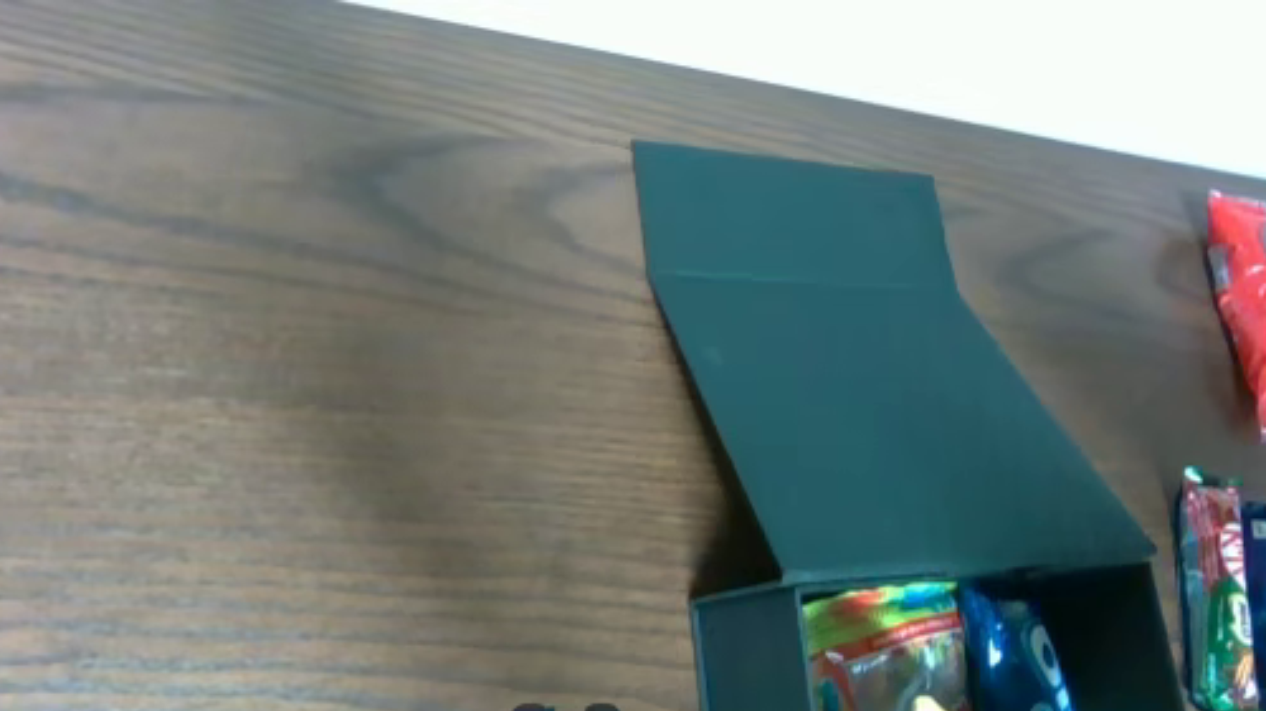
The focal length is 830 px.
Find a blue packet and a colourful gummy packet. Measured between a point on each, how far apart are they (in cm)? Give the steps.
Blue packet: at (1024, 697), depth ≈ 38.3 cm
Colourful gummy packet: at (874, 684), depth ≈ 36.9 cm
Gap across the image ≈ 7.7 cm
Depth gap = 38.3 - 36.9 = 1.4 cm
Distance = √(gap across the image² + depth gap²) = √(7.7² + 1.4²) = 7.8 cm
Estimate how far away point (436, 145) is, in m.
0.40
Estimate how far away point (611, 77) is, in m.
0.44
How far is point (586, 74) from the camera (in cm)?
43.8
